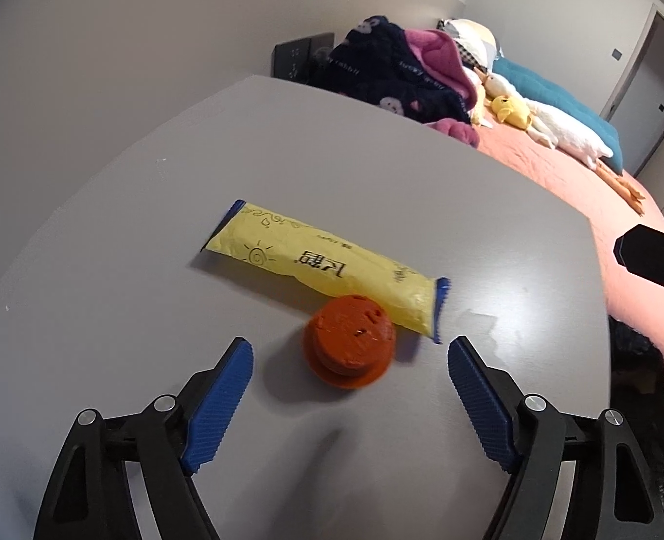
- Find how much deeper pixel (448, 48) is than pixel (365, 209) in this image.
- Around 150 mm deeper.
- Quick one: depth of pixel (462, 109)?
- Roughly 401 mm.
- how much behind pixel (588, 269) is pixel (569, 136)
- Around 779 mm, I think.
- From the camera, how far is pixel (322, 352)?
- Roughly 125 mm.
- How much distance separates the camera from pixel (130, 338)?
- About 142 mm.
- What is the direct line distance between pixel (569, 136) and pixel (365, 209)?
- That's roughly 1488 mm.
